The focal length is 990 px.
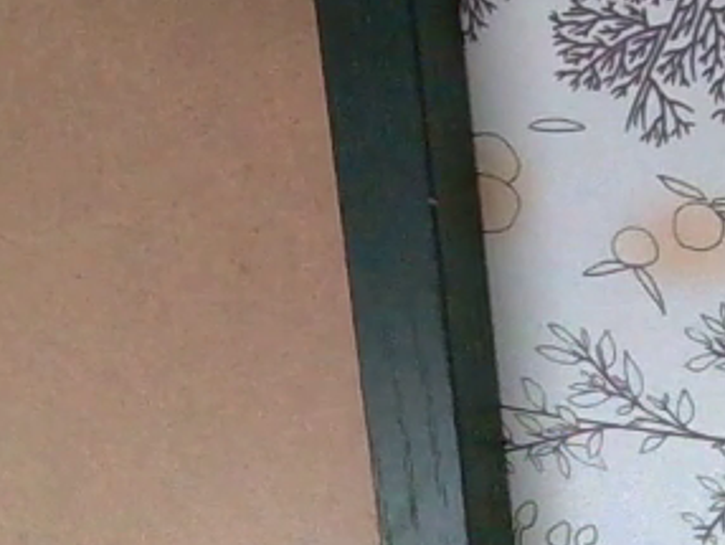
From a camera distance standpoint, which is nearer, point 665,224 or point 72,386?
point 665,224

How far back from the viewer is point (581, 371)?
14.3 centimetres

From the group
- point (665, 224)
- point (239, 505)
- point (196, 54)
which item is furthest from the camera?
point (239, 505)

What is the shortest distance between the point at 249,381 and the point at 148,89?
5.1 cm

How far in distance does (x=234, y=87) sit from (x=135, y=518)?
0.084 m

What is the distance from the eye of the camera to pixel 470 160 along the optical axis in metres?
0.141

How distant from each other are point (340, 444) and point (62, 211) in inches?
2.51

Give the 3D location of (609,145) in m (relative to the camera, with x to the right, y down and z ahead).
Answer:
(0.033, -0.017, 0.132)

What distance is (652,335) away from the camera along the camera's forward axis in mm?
137

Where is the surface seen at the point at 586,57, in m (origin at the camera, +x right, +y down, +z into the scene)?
(0.030, -0.029, 0.130)

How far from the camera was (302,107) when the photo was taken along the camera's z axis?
14.7 cm

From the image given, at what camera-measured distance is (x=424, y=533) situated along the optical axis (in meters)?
0.149

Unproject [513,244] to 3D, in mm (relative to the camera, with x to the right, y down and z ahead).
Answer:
(22, -4, 143)

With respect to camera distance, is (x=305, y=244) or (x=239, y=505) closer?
(x=305, y=244)

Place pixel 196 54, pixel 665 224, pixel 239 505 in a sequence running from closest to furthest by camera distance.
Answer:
pixel 665 224 < pixel 196 54 < pixel 239 505

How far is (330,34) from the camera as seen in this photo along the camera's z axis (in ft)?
0.435

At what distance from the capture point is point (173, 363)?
174 mm

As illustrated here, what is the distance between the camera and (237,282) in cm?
16.3

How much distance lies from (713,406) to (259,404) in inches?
2.84

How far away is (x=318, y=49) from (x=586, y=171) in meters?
0.043

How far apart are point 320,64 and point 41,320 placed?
77 millimetres

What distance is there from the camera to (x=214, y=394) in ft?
0.564
